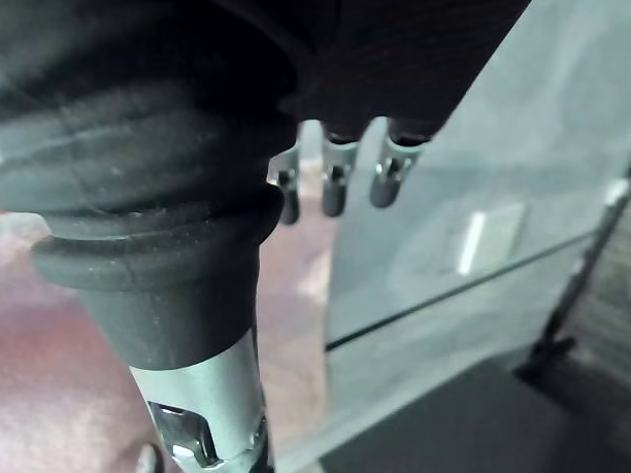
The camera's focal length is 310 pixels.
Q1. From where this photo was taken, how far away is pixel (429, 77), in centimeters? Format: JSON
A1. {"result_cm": 7.3}

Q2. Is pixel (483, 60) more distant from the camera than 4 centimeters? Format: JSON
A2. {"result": true}

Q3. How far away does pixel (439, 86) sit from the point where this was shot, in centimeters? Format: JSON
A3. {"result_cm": 7.6}

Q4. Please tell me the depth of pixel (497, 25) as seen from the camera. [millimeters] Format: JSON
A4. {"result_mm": 62}

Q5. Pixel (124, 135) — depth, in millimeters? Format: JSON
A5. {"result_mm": 41}

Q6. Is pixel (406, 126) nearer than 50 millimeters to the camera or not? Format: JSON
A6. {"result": false}

